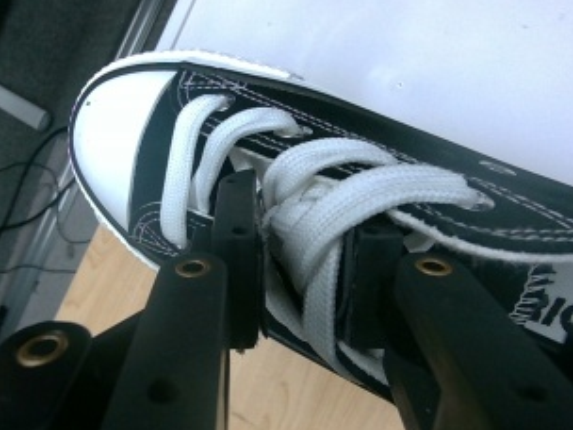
Relative to the camera, the spot at (x=129, y=298) sits at a depth of 0.403 m.
Of the pair the spot at (x=302, y=251) and the spot at (x=449, y=289), the one farther out is the spot at (x=302, y=251).
The depth of the spot at (x=278, y=176) is 0.115 m.
The photo places the spot at (x=93, y=25) at a depth of 1.298 m.
Relative to the camera, the spot at (x=240, y=415) sits at a depth of 0.358 m.
Looking through the camera, the spot at (x=327, y=408) is about 0.339 m away.
The segment joining the spot at (x=302, y=251) and the spot at (x=449, y=289) has a length of 0.034 m.
